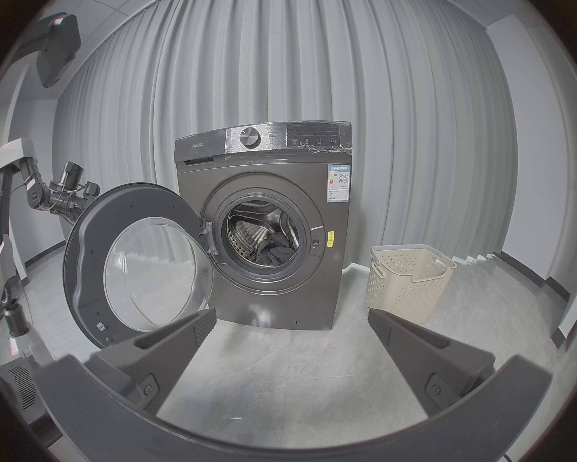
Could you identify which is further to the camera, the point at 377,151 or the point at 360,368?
the point at 377,151

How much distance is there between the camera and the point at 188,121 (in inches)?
35.16

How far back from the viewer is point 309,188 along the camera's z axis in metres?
0.471

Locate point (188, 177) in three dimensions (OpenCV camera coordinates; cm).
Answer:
(-35.0, -18.6, 49.5)

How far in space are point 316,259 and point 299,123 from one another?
1.429ft

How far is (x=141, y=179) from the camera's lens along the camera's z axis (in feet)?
3.253

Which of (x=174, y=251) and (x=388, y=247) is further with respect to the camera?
(x=174, y=251)

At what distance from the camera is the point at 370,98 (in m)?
0.772

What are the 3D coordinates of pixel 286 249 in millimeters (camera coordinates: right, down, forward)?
(-7, 80, 696)

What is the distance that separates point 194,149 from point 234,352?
801mm

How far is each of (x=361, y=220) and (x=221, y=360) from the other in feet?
3.730

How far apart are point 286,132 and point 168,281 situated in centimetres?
124.7

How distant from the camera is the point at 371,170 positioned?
95.4cm

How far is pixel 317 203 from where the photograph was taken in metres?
0.484

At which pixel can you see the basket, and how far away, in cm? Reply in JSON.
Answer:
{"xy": [408, 277], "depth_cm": 51.8}

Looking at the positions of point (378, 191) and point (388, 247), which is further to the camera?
point (378, 191)

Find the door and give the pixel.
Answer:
(138, 263)

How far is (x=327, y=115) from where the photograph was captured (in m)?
0.834

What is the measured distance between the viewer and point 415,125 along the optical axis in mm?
776
